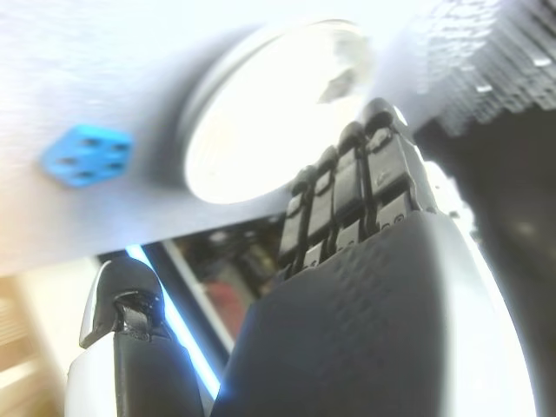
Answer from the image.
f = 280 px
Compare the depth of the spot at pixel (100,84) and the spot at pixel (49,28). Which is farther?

the spot at pixel (100,84)

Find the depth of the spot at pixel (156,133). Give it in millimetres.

about 209 millimetres

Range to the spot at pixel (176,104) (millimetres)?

about 197 millimetres

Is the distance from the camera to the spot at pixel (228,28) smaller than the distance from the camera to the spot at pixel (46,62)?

no

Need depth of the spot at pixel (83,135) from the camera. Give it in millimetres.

about 164 millimetres

